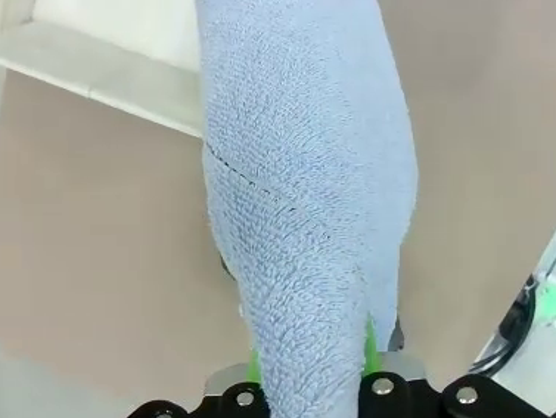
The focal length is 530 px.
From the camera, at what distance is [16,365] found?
176.8cm

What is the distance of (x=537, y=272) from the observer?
69.7cm

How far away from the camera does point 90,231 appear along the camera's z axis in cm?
55.1

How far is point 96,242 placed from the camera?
55.6 centimetres

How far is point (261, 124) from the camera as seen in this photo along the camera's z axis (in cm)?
14.2

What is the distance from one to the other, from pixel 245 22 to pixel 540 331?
0.699 m

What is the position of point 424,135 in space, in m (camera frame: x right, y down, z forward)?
(0.138, -0.069, 0.490)

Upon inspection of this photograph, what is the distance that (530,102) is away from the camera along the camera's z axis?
0.470m

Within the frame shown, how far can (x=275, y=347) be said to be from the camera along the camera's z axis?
11.4cm

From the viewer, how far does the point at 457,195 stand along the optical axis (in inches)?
20.13

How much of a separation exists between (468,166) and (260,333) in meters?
0.431

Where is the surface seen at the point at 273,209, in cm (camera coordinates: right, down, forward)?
(-0.1, 0.0, 13.1)

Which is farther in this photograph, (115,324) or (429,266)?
(115,324)

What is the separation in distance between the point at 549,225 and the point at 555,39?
193 mm

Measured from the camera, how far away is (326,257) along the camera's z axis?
0.125m

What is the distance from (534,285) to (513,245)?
20.9 cm

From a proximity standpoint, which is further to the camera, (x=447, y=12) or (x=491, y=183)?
(x=491, y=183)

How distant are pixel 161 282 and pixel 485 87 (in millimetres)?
389

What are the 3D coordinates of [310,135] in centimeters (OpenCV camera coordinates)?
(0.8, -1.9, 13.7)

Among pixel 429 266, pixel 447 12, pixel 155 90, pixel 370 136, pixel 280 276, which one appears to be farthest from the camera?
pixel 429 266

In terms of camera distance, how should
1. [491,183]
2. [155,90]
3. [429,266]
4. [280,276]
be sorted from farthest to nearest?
[429,266] > [491,183] > [155,90] > [280,276]

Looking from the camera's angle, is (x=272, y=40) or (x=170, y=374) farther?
(x=170, y=374)

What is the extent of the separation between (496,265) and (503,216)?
2.22 inches
